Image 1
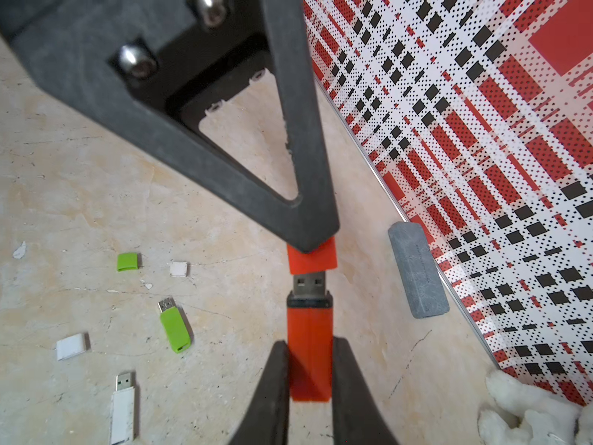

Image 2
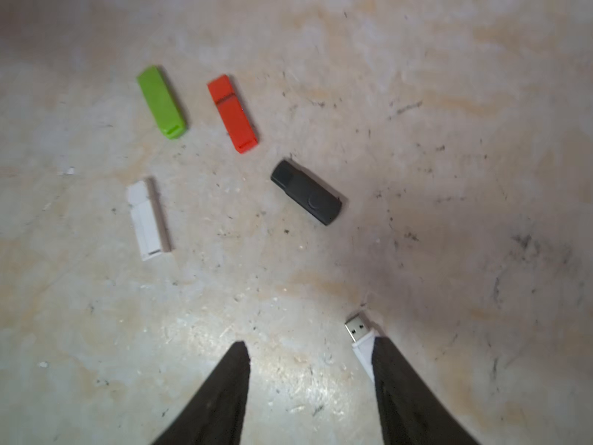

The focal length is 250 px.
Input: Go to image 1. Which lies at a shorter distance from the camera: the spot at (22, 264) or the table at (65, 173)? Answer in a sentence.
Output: Pretty sure it's the spot at (22, 264).
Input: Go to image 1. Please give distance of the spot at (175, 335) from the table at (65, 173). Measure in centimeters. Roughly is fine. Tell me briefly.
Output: About 22 cm.
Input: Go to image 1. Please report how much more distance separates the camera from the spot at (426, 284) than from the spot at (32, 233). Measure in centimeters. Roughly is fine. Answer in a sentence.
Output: The spot at (426, 284) is 15 cm farther back.
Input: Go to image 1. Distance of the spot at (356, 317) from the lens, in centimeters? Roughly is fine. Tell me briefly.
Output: Looks like 38 cm.
